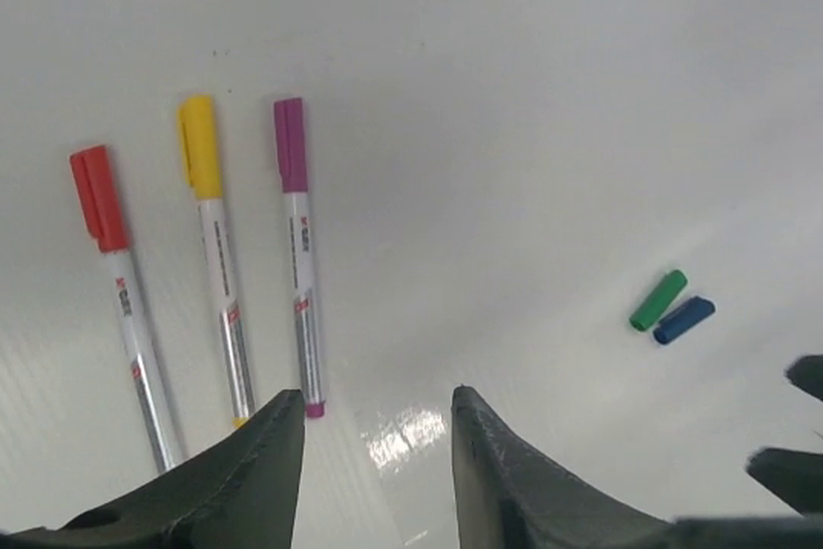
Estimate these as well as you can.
1. Based on the image, should the gripper go left or right to retreat from the purple cap at (288, 111)?
right
2. Holding the yellow-capped pen at (196, 117) in place, does the gripper have to shift left to align with it horizontally?
Yes
